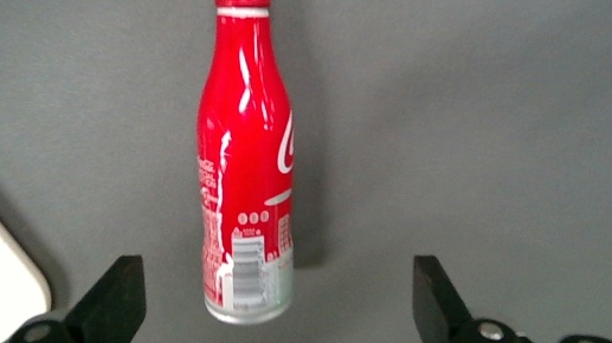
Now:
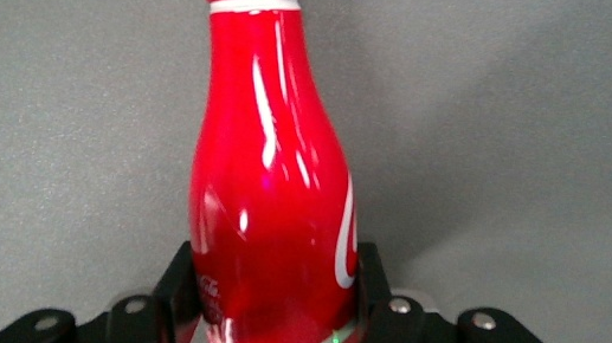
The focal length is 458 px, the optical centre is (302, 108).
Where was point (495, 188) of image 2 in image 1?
[378, 133]
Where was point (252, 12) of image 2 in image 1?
[241, 17]
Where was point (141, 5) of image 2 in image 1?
out of view
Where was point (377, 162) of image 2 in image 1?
[308, 110]
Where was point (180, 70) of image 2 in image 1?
[193, 39]
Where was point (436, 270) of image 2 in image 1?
[338, 180]
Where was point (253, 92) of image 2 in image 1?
[238, 62]
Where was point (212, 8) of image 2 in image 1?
[218, 11]
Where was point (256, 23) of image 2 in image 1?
[243, 23]
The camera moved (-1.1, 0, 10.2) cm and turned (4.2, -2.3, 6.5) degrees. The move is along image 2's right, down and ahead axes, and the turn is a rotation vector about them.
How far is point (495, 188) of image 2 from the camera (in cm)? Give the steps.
In image 1: (378, 133)
Lens distortion: small
Without the rotation = (378, 133) rotated by (-4.2, 2.3, -6.5) degrees = (402, 157)
Shift in x = 402 − 495 = -93 px
Pixels from centre = 402 − 302 = 100 px
Depth = (focal length × move right − pixels from centre × move ahead) ÷ shift = (458 × (-1.1) − 100 × 10.2) ÷ (-93) = (-503.8 − 1020) ÷ (-93) = -1523.8 ÷ (-93) = 16.4 cm
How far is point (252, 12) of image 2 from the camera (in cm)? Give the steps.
In image 1: (241, 17)
Lens distortion: small
Without the rotation = (241, 17) rotated by (-4.2, 2.3, -6.5) degrees = (252, 58)
Shift in y = 58 − 12 = 46 px
Pixels from centre = 58 − 108 = -50 px
Depth = (focal length × move down − pixels from centre × move ahead) ÷ shift = (458 × 0 − (-50) × 10.2) ÷ 46 = (0 − (-510)) ÷ 46 = 510 ÷ 46 = 11.1 cm
